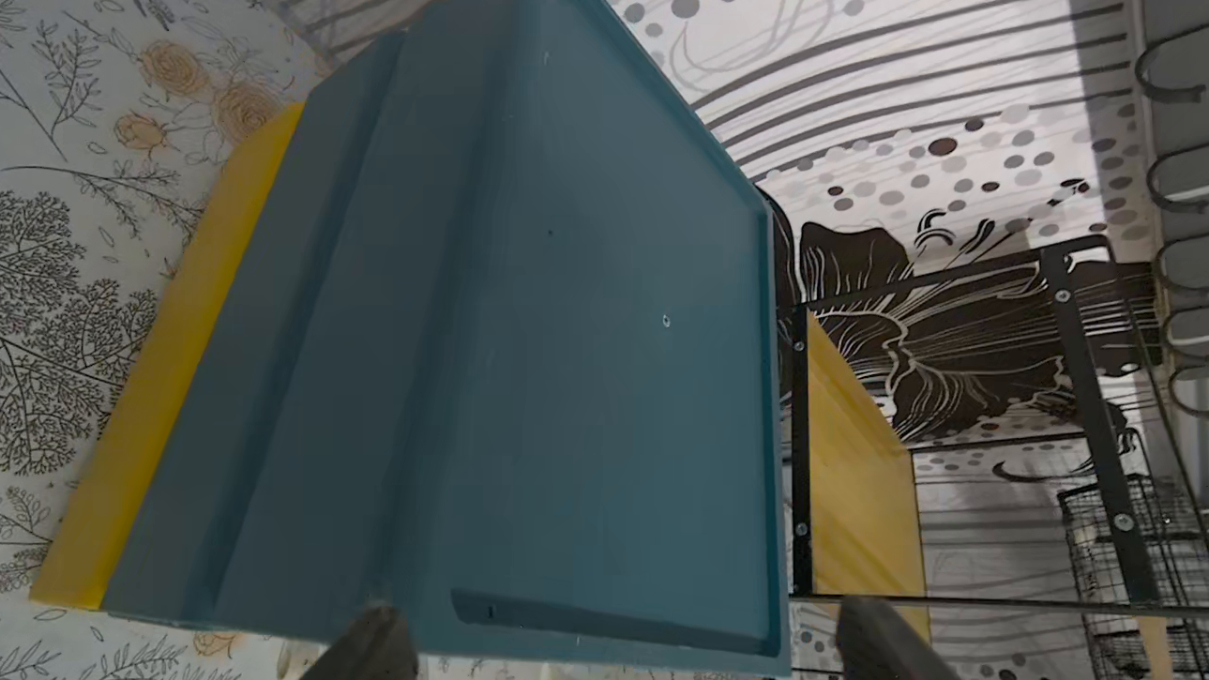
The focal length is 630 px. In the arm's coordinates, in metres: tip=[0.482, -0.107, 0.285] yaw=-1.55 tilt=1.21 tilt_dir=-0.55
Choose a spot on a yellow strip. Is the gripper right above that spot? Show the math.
Yellow strip: pixel (118, 476)
Spot straight below the gripper: (291, 614)
Offset right in the image: about 0.002 m
Offset up in the image: about 0.039 m
Image right, in the arm's axes = (cos(yaw), sin(yaw)) = (cos(-1.55), sin(-1.55)) = (0.021, -1.000)
Image up, in the arm's axes = (-sin(yaw), cos(yaw)) = (1.000, 0.021)
Move = offset right * image right + offset up * image up = 0.002 * (0.021, -1.000) + 0.039 * (1.000, 0.021) = (0.039, -0.001) m
Target = tip + move = (0.482, -0.107) + (0.039, -0.001) = (0.521, -0.108) m
Length of the move = sqrt(0.039^2 + (-0.001)^2) = 0.039 m
Lined up (within 0.02 m)? 0.039 >= 0.02, so no
